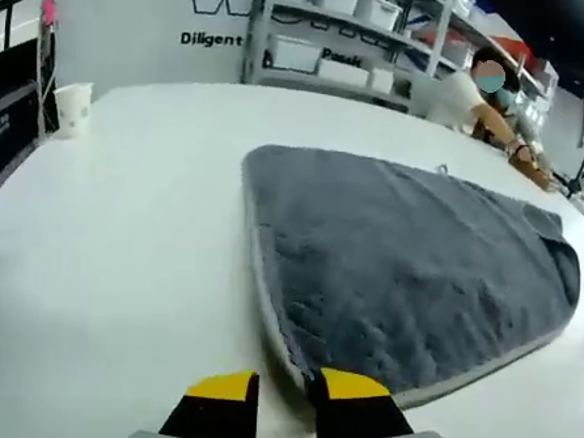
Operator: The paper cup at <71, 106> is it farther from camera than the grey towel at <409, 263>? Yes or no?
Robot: yes
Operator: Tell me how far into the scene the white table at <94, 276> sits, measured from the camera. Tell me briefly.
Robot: Somewhere near 15.5 centimeters.
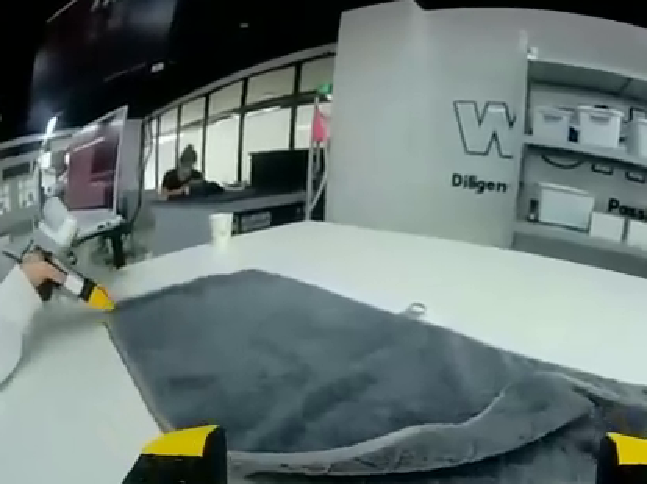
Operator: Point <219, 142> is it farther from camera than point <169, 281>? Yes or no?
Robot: yes
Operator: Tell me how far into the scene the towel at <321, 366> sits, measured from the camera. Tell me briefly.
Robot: Somewhere near 33.1 centimeters.
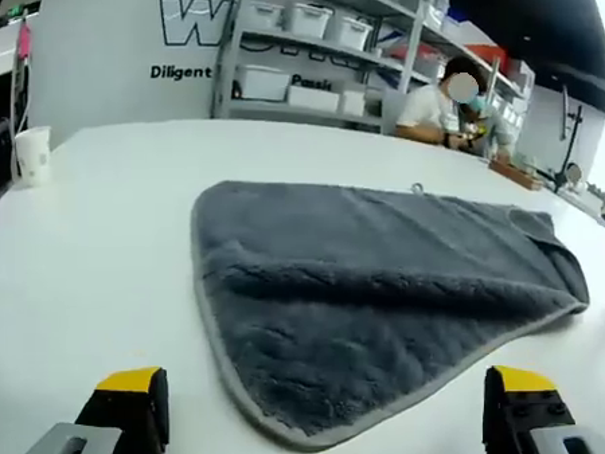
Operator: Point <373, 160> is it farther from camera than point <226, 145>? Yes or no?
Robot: yes
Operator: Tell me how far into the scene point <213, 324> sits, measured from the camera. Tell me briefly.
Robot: Somewhere near 15.9 centimeters.
